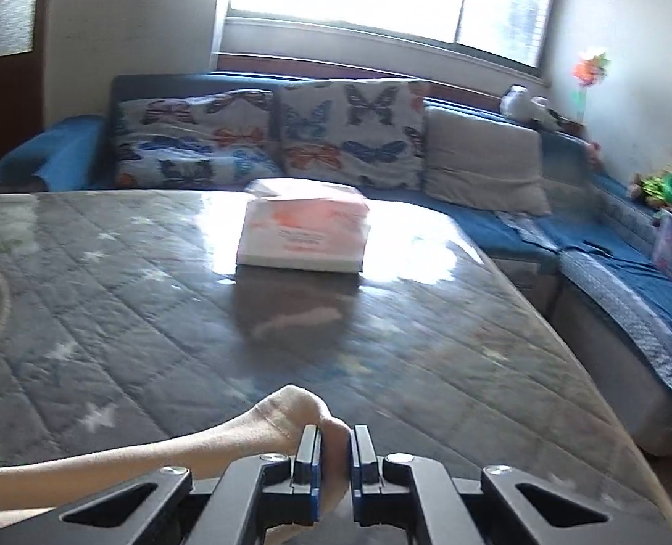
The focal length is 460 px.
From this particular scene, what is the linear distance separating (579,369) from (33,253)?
1.657 ft

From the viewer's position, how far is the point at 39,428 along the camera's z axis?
8.09 inches

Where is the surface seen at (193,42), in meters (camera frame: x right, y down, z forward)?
(-0.600, -1.002, 1.730)

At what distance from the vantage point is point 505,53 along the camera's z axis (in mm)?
2694

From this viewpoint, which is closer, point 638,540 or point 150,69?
point 638,540

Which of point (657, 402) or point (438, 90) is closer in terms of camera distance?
point (657, 402)

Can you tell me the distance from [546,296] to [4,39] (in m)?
2.812

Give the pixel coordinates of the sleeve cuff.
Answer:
(297, 409)

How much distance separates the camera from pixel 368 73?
2266mm

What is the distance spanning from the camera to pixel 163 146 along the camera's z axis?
1.563 metres

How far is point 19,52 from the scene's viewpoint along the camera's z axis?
5.459 feet

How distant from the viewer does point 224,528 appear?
0.203 feet

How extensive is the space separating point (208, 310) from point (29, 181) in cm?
106.3

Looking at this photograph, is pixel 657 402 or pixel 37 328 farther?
pixel 657 402

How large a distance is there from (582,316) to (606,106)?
4.884 ft

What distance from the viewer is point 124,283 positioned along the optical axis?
1.151ft

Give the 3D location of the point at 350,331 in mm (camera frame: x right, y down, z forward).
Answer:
(11, 43, 336)

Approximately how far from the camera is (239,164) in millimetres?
1595
